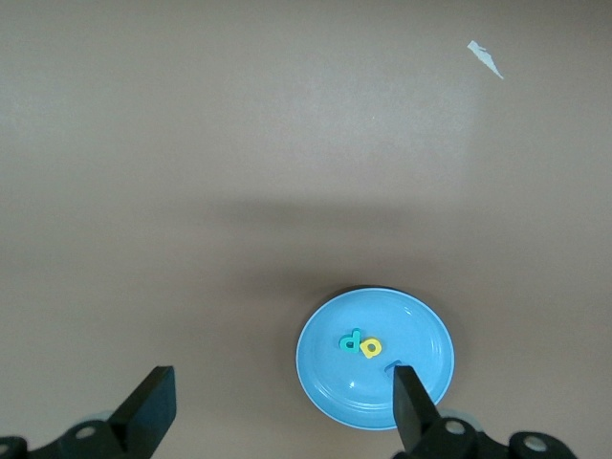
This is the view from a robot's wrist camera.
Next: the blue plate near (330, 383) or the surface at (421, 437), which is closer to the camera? the surface at (421, 437)
